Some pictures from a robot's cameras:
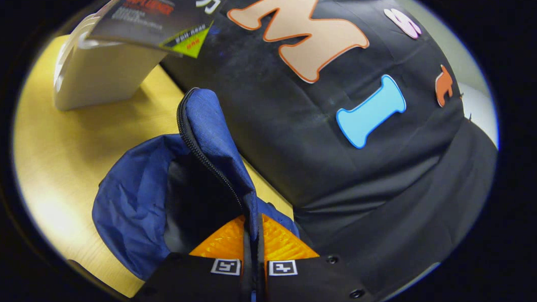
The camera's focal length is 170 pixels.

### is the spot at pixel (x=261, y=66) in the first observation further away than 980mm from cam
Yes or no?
no

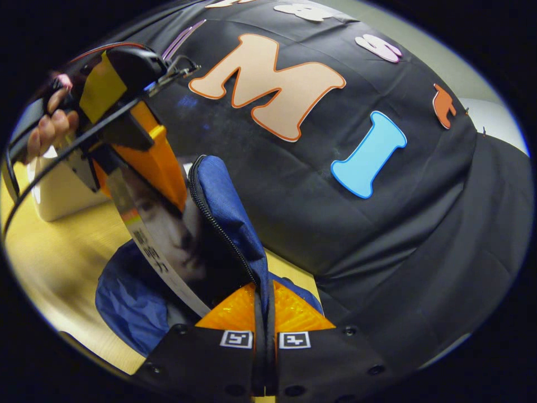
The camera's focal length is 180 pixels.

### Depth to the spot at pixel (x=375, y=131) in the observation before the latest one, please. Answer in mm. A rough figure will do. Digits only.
471

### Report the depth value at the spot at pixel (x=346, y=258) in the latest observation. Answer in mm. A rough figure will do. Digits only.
577

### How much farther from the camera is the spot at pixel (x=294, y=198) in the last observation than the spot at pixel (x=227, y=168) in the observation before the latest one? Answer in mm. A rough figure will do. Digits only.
408

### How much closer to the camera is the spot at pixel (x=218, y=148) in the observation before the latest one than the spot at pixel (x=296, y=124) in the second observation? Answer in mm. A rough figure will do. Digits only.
338

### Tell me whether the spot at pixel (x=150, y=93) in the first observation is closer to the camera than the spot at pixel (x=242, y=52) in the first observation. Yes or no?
yes

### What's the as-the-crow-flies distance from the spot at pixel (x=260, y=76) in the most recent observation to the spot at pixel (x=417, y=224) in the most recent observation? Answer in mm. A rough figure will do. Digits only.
792

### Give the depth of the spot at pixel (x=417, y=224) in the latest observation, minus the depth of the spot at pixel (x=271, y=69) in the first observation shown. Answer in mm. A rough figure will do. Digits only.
88

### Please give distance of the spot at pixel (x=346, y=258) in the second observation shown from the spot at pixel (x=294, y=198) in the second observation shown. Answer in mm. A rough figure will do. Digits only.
321

